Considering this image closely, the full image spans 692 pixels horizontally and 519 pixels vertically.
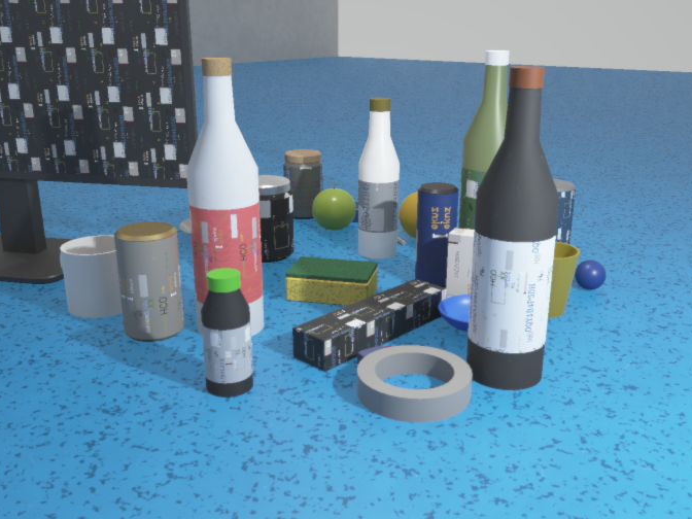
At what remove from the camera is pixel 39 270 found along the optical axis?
3.279ft

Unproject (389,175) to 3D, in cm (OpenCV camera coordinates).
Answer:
(6.3, -12.1, 104.2)

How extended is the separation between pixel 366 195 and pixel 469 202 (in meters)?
0.160

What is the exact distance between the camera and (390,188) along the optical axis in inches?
41.30

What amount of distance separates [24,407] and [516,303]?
46.5cm

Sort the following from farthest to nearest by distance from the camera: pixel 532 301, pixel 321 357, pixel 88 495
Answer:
pixel 321 357
pixel 532 301
pixel 88 495

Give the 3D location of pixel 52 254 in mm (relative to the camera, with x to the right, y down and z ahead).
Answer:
(-429, -7, 1063)

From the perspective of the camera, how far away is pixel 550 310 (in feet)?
2.825

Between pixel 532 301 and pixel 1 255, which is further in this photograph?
pixel 1 255

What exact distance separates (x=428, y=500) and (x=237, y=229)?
0.361 m

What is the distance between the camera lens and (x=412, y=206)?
3.715 ft

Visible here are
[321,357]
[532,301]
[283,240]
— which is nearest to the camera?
[532,301]

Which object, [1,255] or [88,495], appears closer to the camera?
[88,495]

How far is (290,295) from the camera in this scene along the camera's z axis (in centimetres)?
91.4

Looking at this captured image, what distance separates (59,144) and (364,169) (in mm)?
421

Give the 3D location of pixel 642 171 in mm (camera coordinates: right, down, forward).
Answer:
(695, -207, 1685)

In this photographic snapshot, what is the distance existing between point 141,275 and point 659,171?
1.338m

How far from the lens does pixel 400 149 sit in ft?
6.398

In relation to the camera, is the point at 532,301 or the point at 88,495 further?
the point at 532,301

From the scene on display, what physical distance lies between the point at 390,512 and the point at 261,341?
1.047 feet

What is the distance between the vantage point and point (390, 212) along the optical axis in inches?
41.77

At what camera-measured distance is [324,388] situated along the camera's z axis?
70.3 centimetres

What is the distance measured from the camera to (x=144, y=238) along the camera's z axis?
0.765 meters
